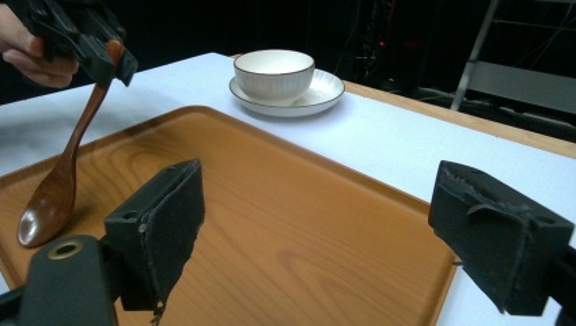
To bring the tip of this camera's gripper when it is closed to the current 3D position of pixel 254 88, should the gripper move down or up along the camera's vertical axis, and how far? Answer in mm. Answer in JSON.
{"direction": "up", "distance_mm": 105}

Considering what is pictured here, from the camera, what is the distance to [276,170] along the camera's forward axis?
12.79 inches

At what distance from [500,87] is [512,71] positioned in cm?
9.1

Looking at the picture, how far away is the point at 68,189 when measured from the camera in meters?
0.250

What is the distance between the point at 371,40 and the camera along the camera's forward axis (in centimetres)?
193.1

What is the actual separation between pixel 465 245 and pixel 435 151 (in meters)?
0.323

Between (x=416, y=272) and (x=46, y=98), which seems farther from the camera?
(x=46, y=98)

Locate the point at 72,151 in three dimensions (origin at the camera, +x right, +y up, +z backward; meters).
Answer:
(-0.187, 0.010, -0.255)

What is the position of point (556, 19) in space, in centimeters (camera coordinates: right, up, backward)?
(127.8, 68.0, -140.0)

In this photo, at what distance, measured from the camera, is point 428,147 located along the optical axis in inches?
14.77

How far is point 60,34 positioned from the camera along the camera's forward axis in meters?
0.240

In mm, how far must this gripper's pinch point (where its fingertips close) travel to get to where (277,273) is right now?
134

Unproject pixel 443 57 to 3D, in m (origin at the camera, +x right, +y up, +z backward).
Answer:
(0.910, 0.612, -1.711)

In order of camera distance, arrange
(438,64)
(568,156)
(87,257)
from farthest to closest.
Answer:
(438,64), (568,156), (87,257)

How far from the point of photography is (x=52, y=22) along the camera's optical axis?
0.243 metres

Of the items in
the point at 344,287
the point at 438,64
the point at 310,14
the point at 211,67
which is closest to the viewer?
the point at 344,287

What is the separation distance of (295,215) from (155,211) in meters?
0.210

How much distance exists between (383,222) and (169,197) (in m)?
0.229

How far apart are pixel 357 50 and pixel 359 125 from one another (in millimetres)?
1547

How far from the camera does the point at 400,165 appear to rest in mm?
343

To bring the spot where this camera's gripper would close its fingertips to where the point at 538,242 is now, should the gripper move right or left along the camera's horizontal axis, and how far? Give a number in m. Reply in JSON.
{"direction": "right", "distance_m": 0.042}

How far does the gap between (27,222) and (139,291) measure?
9.77 inches

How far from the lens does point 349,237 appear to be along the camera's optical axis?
9.85 inches

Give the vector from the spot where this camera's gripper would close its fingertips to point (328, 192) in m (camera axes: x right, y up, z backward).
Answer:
(0.032, -0.023, -0.185)

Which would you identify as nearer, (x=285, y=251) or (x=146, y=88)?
(x=285, y=251)

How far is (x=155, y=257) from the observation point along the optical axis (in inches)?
2.67

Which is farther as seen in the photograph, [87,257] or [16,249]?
[16,249]
